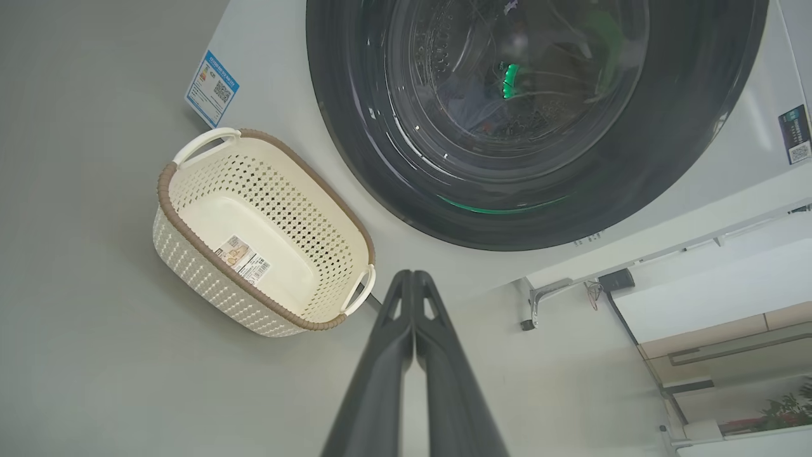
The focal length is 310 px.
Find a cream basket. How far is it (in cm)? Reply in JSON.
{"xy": [243, 195], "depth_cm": 54.7}
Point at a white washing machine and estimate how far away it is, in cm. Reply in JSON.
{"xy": [545, 138], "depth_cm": 43.6}
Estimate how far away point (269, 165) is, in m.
0.513
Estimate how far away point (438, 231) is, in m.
0.484
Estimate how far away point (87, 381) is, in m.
0.322
